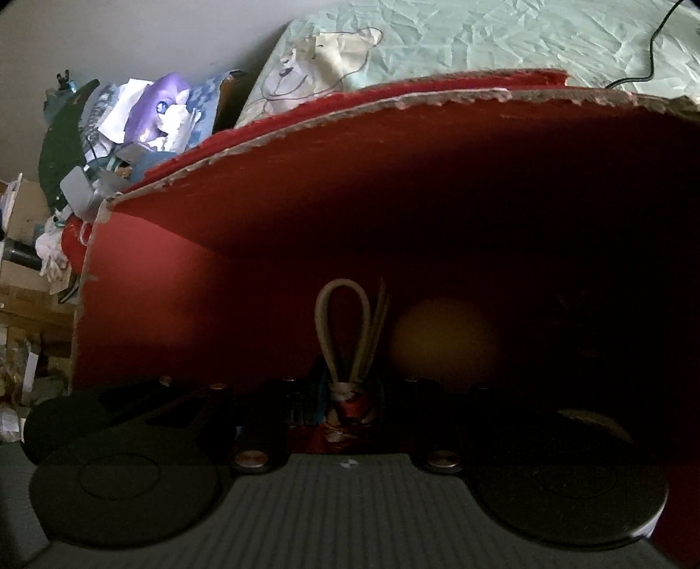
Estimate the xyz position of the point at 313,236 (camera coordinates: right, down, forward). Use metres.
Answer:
(-0.022, -0.028, 0.190)

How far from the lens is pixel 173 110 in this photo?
40.6cm

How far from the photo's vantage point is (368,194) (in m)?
0.14

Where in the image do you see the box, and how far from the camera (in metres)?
(262,228), 0.186 metres

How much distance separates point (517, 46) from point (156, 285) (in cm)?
35.9

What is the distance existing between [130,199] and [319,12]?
0.41 m

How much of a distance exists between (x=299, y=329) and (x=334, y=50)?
0.978ft

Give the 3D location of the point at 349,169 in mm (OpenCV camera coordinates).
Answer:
(0, -43, 117)

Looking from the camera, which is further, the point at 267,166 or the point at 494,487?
the point at 267,166

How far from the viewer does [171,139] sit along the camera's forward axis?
40.4 centimetres

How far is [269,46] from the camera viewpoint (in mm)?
445

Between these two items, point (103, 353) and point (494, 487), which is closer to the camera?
point (494, 487)

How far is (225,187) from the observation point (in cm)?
13.6

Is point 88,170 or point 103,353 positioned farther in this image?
point 88,170

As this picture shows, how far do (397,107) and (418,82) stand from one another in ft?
0.04

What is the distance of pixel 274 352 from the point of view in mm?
226

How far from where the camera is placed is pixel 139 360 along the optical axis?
182 mm

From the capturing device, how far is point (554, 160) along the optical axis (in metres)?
0.09
